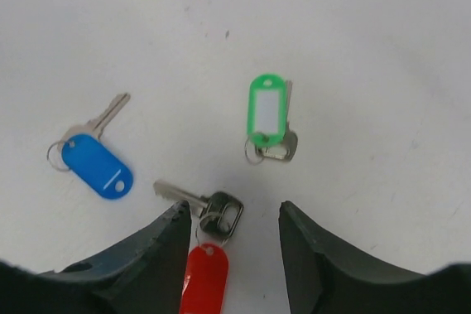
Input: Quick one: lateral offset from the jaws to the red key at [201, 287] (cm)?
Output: left 1.7 cm
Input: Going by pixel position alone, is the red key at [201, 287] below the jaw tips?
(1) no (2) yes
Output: 2
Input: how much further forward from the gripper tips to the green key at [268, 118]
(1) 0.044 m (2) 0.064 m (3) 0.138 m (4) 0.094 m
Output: 2
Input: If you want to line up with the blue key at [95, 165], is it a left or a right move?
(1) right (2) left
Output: 2
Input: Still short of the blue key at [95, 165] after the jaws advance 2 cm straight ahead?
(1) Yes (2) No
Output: 1
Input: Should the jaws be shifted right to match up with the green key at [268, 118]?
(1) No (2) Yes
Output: 2
